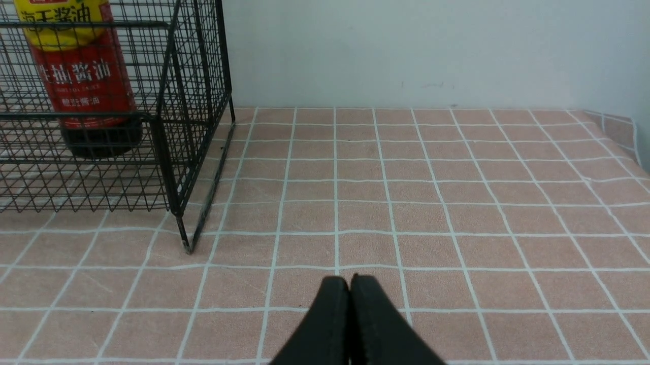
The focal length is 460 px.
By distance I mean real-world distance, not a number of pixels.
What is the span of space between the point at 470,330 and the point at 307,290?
11.4 cm

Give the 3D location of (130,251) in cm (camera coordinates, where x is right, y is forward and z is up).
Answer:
(-16.2, 36.6, -4.8)

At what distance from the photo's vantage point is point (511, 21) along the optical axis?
0.52m

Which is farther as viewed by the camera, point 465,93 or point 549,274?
point 465,93

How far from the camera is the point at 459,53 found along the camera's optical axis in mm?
545

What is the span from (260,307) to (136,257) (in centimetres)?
11.4

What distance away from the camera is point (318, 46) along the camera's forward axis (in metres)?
0.55

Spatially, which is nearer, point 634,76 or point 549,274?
point 549,274

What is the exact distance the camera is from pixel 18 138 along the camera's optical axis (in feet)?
1.59

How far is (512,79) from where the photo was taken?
1.846 ft

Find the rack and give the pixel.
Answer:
[172,126]

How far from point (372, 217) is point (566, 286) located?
0.16 meters

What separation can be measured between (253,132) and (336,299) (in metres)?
0.46

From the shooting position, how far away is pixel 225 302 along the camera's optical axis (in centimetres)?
32.3

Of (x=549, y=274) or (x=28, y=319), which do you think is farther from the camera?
(x=549, y=274)

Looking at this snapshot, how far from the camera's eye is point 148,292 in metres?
0.33

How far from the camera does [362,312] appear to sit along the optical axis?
94 millimetres

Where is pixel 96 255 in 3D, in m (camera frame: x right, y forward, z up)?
(-0.186, 0.362, -0.050)
